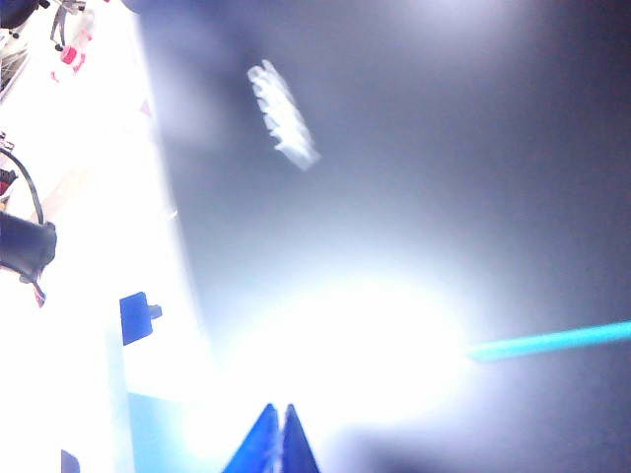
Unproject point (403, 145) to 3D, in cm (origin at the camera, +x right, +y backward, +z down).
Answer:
(3.1, -16.9, -3.4)

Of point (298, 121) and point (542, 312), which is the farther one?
point (298, 121)

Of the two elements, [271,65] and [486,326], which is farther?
[271,65]

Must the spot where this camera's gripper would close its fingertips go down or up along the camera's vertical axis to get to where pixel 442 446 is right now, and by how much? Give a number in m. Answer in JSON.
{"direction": "down", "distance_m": 0.022}

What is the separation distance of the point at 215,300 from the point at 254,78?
125 millimetres

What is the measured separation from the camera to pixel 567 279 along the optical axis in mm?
120

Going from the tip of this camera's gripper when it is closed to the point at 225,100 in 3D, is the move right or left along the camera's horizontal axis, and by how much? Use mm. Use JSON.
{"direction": "left", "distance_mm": 47}

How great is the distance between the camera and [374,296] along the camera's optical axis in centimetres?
15.5

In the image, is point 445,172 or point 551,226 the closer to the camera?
point 551,226

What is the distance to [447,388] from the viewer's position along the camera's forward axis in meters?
0.13

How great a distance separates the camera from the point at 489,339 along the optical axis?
0.13m

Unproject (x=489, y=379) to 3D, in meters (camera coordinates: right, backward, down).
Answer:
(0.046, -0.123, 0.040)

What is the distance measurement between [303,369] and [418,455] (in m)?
0.05

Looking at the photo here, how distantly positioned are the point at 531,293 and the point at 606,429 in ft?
0.12

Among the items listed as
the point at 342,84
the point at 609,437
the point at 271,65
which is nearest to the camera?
the point at 609,437

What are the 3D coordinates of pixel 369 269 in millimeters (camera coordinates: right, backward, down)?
(17, -160, 12)

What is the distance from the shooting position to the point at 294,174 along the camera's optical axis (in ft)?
0.66

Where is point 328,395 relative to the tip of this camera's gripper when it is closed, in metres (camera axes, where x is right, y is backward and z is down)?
(0.012, -0.057, 0.017)

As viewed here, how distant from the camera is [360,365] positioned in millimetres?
149

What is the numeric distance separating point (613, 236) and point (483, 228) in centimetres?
3.4

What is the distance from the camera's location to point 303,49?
0.23 m

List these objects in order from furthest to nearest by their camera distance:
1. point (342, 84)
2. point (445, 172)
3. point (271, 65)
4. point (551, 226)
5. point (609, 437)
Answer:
1. point (271, 65)
2. point (342, 84)
3. point (445, 172)
4. point (551, 226)
5. point (609, 437)

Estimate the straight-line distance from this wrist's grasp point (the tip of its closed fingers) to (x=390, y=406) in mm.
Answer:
54

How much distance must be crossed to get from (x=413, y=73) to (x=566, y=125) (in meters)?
0.07

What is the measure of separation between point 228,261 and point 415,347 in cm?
10.4

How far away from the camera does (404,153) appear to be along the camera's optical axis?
0.17 metres

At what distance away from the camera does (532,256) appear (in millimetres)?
127
